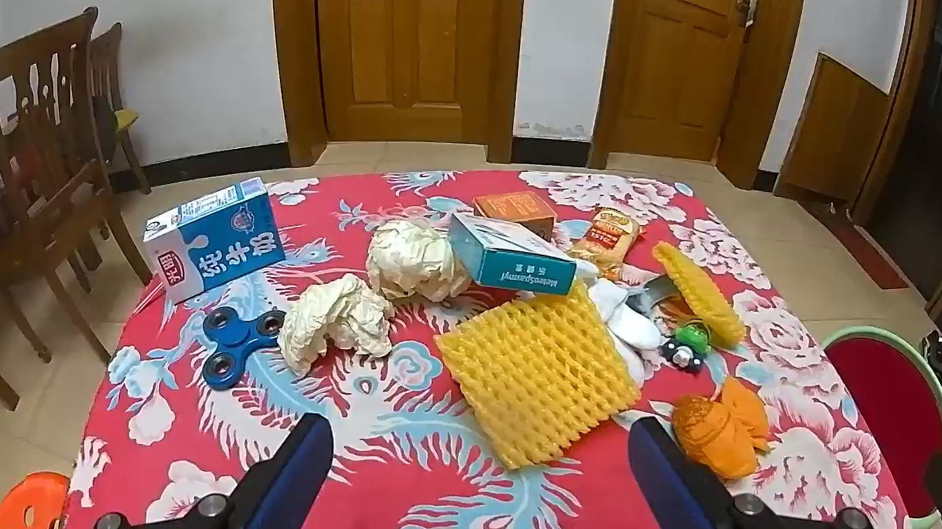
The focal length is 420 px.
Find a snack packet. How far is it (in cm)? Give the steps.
Pixel: (609, 240)
Edge pixels: (589, 228), (627, 253)
Size in the image = sqrt((627 - 589)^2 + (253 - 228)^2) = 45 px
Actual size: about 3.6 cm
Depth = focal length * actual size / size in the image = 420 * 3.6 / 45 = 33.6 cm
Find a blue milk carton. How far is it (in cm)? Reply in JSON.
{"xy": [217, 240], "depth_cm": 26.4}
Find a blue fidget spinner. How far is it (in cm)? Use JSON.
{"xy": [239, 343], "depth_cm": 23.2}
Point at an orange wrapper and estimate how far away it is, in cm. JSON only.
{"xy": [723, 423], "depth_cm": 18.9}
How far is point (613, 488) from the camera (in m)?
0.19
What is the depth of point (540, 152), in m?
1.71
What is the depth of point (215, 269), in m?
0.28
